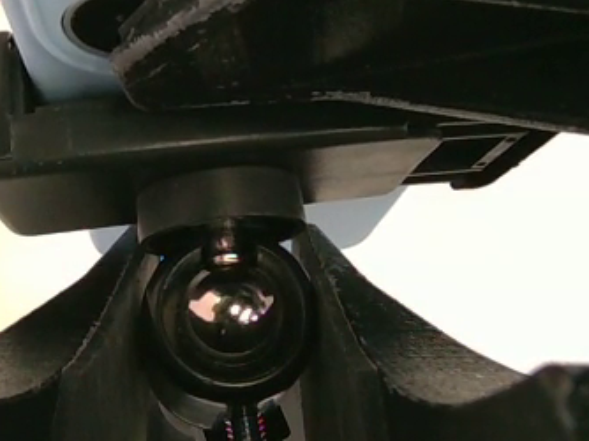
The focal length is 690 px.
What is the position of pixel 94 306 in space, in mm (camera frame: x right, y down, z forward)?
(-27, 11, 92)

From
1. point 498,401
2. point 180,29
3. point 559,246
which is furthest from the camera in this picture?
point 559,246

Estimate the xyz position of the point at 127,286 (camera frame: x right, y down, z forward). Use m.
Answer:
(-0.024, 0.009, 0.098)

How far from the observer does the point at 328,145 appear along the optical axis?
10.0 cm

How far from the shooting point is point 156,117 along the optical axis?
0.094 metres

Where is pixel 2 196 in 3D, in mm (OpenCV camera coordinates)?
(-42, -3, 97)

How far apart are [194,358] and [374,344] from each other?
0.069 ft

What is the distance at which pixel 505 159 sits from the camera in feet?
0.404

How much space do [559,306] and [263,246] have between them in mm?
243

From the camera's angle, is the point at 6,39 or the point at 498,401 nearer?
the point at 498,401

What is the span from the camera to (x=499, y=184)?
1.094ft

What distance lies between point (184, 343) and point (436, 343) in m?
0.030

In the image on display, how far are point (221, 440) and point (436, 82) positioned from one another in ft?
0.198

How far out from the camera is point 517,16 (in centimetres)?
8.1

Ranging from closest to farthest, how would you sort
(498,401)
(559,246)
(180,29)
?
(498,401) → (180,29) → (559,246)

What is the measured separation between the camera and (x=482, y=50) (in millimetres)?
86

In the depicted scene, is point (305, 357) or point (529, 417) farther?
point (305, 357)

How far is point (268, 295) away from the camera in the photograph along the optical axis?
10.2cm

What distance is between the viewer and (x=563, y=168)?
344 millimetres

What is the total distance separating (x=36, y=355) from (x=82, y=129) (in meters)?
0.032

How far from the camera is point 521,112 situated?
89mm

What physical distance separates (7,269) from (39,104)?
19.4 cm

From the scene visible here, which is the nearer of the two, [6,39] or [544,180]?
[6,39]
